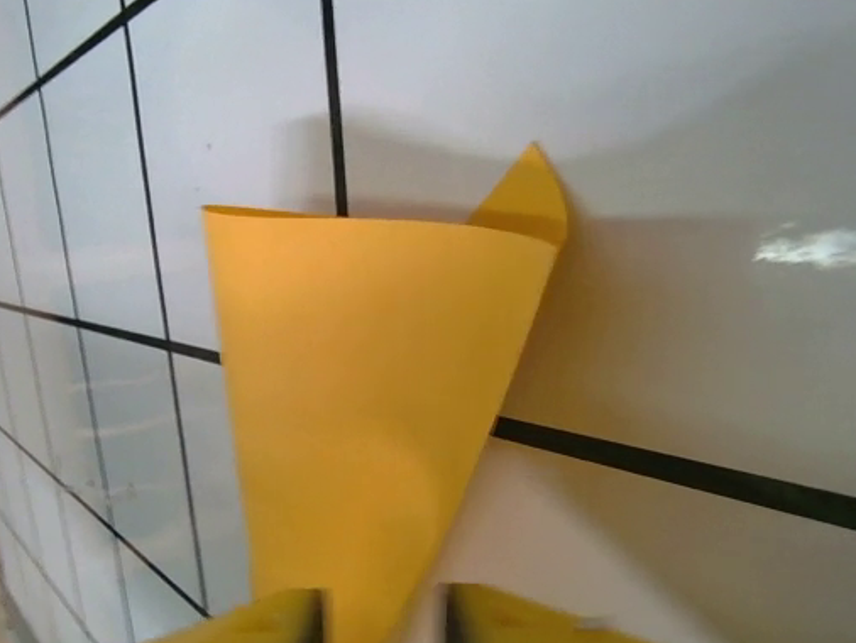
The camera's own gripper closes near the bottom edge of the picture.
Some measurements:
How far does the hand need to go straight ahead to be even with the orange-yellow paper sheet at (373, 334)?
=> approx. 4.1 centimeters
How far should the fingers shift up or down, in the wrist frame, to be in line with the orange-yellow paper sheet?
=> 2.6 centimeters up
